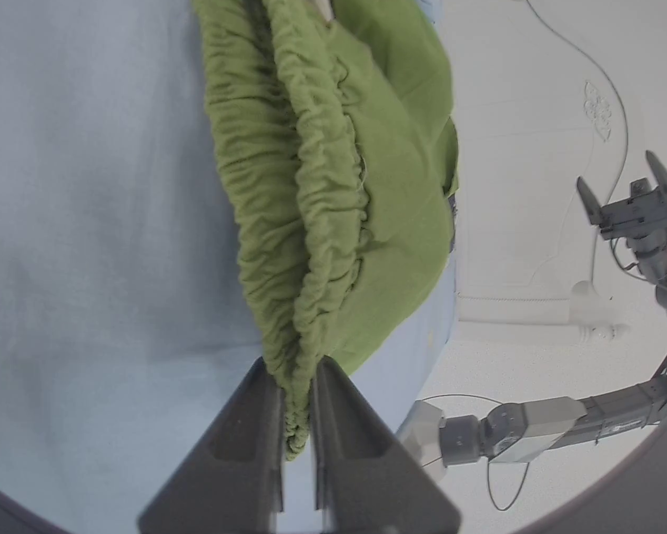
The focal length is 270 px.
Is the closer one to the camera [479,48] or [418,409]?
[418,409]

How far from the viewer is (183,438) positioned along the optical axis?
84mm

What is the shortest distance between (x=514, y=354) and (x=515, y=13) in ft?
4.09

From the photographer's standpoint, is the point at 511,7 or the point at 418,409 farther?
the point at 511,7

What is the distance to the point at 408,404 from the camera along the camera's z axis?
41.9cm

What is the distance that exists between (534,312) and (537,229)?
0.25m

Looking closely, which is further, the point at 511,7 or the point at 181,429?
the point at 511,7

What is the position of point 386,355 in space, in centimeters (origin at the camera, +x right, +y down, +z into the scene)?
(5.6, 9.3, 28.7)

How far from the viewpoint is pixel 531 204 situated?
76.5 cm

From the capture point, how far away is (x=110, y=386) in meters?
0.06

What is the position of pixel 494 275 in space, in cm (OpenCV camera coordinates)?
(51.4, 4.1, 83.1)

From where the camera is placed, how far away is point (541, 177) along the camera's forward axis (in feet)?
2.43

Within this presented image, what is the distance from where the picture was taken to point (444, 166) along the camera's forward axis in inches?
15.86

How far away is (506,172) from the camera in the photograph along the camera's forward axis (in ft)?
2.61

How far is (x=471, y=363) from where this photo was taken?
0.68 metres

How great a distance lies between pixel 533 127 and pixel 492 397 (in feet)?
2.68

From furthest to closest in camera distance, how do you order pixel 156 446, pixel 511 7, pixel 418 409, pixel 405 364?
pixel 511 7 > pixel 418 409 > pixel 405 364 > pixel 156 446

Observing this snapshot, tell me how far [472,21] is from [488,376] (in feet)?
4.18

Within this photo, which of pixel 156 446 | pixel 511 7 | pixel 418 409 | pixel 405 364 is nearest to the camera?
pixel 156 446

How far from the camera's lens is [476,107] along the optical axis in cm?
82.7

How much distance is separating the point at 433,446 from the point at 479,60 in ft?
3.92

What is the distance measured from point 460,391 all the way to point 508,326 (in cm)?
35.3

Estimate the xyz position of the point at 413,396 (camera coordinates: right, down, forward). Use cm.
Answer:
(13.4, 21.5, 44.1)
